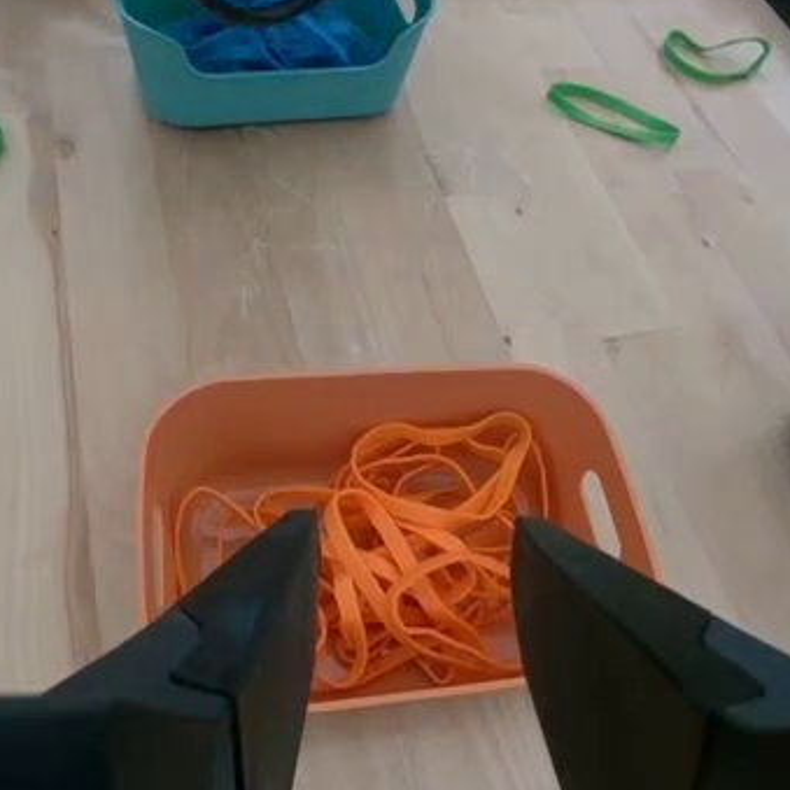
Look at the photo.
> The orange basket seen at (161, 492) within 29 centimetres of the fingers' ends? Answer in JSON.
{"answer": true}
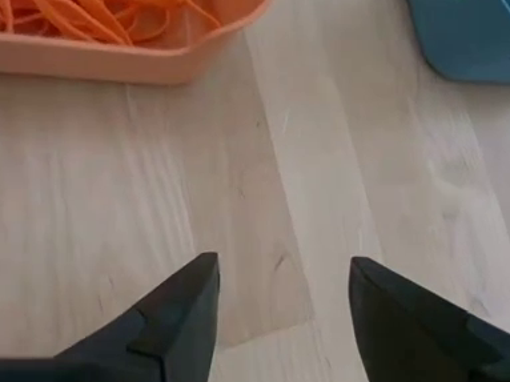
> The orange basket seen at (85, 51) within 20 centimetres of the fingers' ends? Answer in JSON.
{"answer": true}
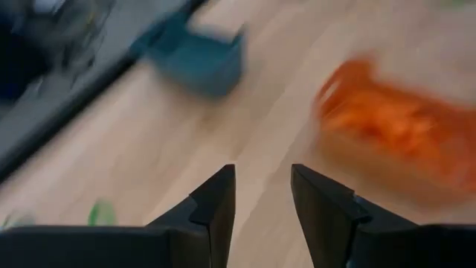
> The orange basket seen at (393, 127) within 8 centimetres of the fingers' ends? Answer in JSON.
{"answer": false}
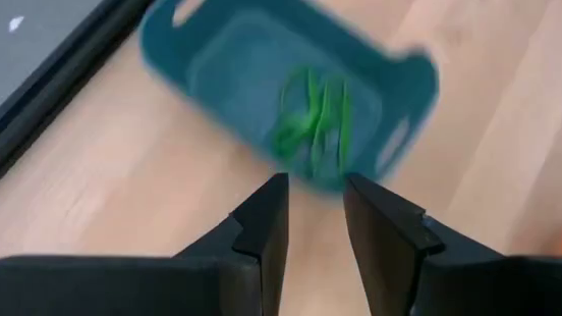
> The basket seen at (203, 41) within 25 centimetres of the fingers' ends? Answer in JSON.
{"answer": true}
